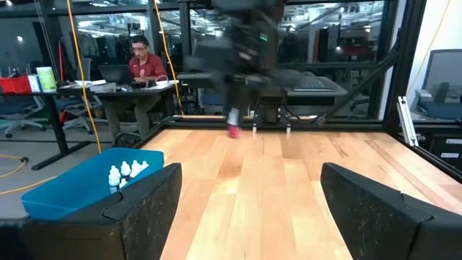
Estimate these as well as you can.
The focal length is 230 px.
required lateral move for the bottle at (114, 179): Left.
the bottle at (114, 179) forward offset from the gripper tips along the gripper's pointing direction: 25.7 centimeters.
